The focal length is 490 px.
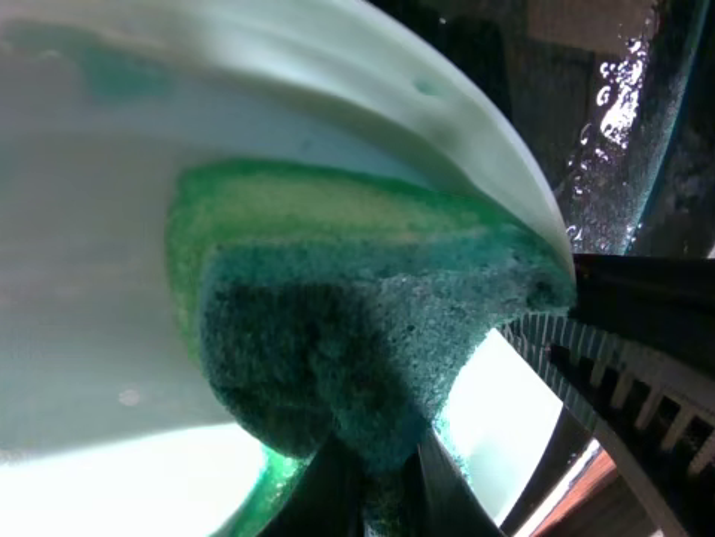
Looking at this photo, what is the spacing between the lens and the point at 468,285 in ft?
0.228

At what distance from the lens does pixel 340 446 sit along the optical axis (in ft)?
0.252

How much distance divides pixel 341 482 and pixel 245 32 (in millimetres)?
61

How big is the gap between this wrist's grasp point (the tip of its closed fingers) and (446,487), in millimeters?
32

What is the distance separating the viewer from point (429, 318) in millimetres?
70

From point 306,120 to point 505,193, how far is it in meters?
0.038

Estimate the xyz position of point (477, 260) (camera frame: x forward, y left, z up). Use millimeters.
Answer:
(69, -17, 1)

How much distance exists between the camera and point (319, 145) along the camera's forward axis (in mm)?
77

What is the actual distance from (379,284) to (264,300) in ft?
0.053

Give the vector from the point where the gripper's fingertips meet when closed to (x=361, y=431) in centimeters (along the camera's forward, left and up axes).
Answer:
(-2.0, 0.3, 0.8)

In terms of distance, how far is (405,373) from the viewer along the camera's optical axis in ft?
0.241

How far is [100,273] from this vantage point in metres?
0.081

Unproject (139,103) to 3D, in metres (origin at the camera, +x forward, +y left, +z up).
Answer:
(0.066, 0.029, 0.022)

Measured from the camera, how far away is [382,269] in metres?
0.067

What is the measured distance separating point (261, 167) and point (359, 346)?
32 millimetres

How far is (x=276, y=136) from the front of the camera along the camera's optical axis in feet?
0.246

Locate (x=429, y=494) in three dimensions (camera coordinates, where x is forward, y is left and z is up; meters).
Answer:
(0.063, -0.009, -0.030)

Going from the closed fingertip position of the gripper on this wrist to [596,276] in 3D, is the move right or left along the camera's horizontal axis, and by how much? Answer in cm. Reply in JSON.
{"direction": "right", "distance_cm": 3.4}

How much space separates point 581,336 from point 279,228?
0.051 meters

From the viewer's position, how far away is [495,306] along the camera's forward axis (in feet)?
0.235
